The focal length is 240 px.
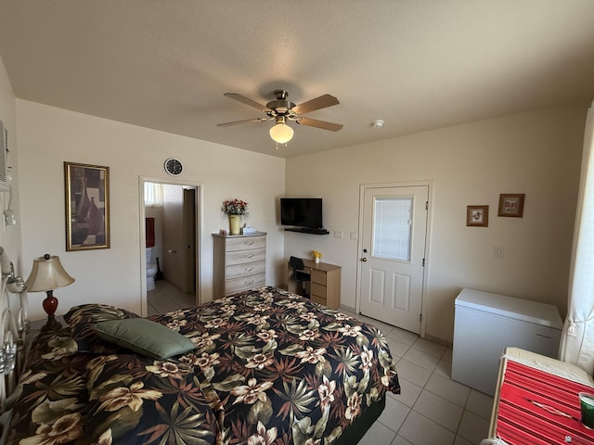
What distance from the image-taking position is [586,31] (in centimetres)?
130

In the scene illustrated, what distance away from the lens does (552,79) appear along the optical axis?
178 cm

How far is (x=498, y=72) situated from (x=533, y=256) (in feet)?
5.92

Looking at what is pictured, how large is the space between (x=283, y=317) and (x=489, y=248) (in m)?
2.36

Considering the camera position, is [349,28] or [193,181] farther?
[193,181]

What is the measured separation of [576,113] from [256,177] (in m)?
3.92

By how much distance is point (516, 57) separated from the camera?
1534 millimetres

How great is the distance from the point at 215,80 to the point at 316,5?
3.29 ft

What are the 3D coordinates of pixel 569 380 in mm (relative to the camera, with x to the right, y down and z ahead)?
(1551, 901, 1348)

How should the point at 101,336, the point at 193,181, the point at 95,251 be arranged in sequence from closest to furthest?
1. the point at 101,336
2. the point at 95,251
3. the point at 193,181

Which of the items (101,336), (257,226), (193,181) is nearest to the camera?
(101,336)

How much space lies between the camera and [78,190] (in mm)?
2586

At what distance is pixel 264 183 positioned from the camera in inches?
175

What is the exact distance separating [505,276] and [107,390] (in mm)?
3343

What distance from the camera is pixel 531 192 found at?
2354 millimetres

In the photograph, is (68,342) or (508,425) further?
(68,342)

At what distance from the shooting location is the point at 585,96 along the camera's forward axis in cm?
203

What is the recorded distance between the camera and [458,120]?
103 inches

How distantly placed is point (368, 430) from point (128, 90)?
11.2 feet

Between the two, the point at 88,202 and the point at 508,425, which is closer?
the point at 508,425

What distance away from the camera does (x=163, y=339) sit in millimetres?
1315

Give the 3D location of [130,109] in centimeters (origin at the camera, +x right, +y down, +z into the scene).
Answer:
(-173, -117, 246)

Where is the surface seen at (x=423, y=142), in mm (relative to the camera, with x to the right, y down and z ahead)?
(1618, -1025, 3023)
